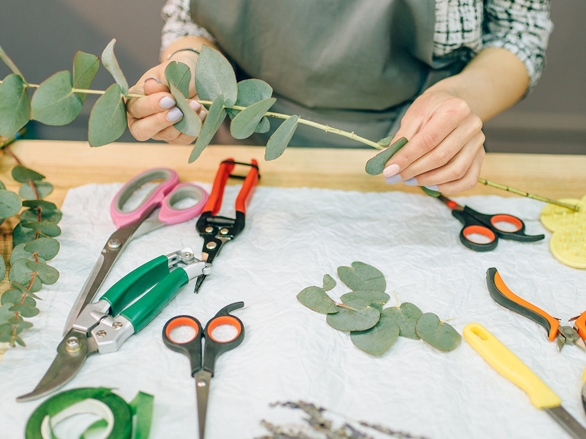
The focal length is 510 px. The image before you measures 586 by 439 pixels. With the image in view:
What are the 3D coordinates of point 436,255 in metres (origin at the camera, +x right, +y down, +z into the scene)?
(0.20, 0.05, 0.68)

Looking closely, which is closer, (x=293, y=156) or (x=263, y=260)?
(x=263, y=260)

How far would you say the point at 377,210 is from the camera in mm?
776

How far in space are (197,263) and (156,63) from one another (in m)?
0.91

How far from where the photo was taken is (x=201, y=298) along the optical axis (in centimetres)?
64

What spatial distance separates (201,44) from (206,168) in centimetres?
21

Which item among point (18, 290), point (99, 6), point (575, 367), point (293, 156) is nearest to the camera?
point (575, 367)

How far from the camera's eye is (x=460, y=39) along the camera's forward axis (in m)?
0.85

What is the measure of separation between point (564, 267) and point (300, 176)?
43cm

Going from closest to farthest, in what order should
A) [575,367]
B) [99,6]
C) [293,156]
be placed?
[575,367] → [293,156] → [99,6]

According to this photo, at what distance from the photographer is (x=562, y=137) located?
147 cm

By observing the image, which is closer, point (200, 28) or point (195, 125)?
point (195, 125)

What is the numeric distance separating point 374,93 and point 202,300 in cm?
50

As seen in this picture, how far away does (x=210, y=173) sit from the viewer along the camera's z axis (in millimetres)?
867

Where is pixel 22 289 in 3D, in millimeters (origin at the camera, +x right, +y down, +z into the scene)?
(-309, 81, 625)

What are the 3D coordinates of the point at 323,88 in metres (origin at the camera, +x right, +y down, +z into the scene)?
(0.06, -0.24, 0.92)

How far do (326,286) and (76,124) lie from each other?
1164 mm

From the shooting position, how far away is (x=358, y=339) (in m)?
0.56

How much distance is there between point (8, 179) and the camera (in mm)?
872

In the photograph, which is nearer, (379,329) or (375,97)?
(379,329)

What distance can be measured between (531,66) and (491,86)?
133 millimetres

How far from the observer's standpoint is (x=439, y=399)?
51 cm

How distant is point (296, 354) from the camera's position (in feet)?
1.83
